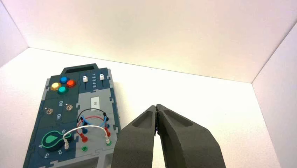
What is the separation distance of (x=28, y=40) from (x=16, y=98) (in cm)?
39.9

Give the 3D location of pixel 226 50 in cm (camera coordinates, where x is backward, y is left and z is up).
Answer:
(-56.9, -30.2, 12.6)

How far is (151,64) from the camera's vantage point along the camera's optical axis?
27.96 inches

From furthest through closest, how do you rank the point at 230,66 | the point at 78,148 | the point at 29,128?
the point at 230,66 → the point at 29,128 → the point at 78,148

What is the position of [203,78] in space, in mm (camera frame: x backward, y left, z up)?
(-652, -244, 19)

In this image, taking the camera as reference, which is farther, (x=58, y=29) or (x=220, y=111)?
(x=58, y=29)

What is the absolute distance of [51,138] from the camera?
13.88 inches

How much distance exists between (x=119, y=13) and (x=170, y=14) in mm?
199

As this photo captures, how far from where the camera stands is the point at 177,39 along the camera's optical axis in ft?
1.922

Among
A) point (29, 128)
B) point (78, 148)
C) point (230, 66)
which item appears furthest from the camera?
point (230, 66)

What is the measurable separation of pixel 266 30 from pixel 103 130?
59.2cm

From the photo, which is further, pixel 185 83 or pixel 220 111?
pixel 185 83

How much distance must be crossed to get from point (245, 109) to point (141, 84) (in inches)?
16.01

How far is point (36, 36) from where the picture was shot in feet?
2.493

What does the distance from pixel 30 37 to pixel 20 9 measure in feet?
0.472

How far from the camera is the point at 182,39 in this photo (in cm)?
58.1

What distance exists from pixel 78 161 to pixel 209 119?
16.42 inches

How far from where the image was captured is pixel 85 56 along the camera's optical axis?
77.1cm

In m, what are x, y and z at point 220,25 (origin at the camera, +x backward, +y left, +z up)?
(-0.511, -0.251, 0.200)

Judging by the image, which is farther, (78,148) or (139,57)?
(139,57)

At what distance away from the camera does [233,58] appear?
1.920 feet

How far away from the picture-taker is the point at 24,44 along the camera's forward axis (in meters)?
0.792

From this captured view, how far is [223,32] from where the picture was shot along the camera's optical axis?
525 mm
